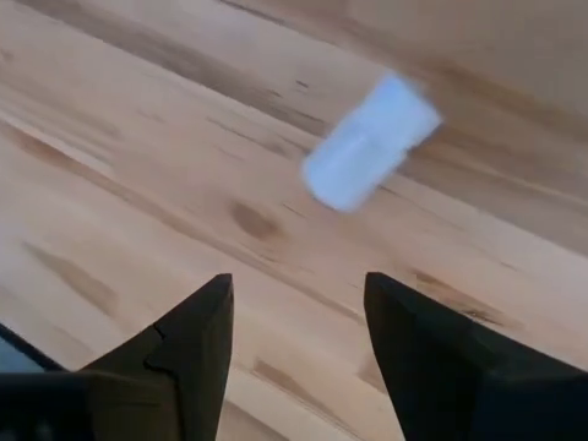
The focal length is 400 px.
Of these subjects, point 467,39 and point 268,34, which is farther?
point 268,34

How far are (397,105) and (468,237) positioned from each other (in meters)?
0.081

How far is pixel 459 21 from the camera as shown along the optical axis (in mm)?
175

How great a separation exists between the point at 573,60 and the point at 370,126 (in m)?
0.085

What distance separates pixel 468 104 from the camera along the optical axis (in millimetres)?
185

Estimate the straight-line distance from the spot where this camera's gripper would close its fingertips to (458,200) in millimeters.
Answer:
124

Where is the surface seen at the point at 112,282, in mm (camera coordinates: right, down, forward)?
(-146, 50, 308)

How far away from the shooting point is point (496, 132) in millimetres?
186

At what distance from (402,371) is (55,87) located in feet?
0.930

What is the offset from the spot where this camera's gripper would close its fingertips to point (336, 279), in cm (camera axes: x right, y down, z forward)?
(2.2, 1.7, 13.0)

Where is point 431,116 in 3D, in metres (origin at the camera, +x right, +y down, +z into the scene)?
(0.065, -0.049, 0.191)

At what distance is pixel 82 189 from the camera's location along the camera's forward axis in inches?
11.20

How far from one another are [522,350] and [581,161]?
5.93 inches

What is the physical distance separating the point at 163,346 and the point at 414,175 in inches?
6.60

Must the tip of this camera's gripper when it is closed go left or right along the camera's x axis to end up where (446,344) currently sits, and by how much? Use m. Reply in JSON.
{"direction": "right", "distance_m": 0.023}

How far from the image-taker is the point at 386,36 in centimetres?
18.6

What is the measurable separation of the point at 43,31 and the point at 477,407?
1.008ft

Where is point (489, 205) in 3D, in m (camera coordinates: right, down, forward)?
(0.094, -0.007, 0.198)

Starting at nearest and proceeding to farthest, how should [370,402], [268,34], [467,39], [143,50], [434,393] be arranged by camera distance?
[434,393] → [467,39] → [268,34] → [143,50] → [370,402]

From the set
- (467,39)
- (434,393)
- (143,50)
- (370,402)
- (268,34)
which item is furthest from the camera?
(370,402)

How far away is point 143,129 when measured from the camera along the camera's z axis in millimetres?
247

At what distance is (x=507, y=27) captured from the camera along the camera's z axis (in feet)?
0.562

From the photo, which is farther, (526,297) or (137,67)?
(137,67)

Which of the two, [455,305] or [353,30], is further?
[455,305]

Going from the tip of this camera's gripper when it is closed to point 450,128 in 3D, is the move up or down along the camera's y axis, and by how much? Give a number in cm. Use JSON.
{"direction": "up", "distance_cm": 6.2}

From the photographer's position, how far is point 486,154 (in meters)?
0.190

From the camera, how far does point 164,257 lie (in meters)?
0.279
